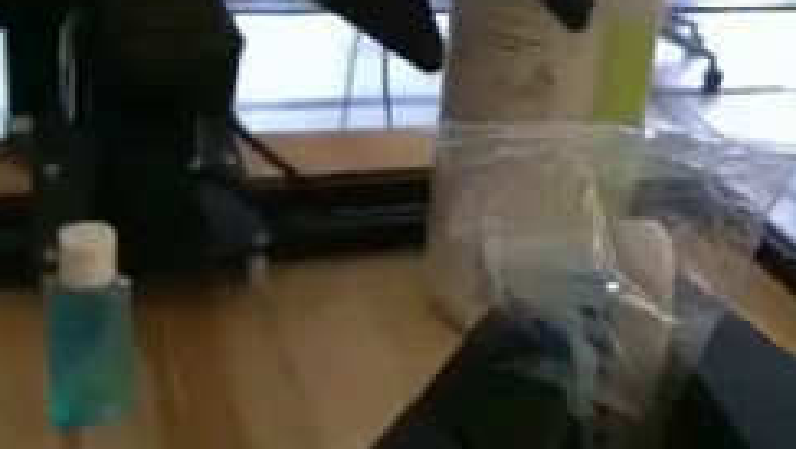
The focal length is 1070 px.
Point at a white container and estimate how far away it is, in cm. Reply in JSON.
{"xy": [535, 73], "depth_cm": 50.7}
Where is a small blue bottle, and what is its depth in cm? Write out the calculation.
Pixel: (90, 355)
Endpoints: (48, 326), (133, 321)
Apparent size = √((133 - 48)² + (326 - 321)²) = 85 px
Actual size ≈ 3.5 cm
Distance = focal length · actual size / apparent size = 1070 · 3.5 / 85 = 44.1 cm
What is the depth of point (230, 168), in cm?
61.4
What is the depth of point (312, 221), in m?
0.636
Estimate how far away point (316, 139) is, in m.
0.751
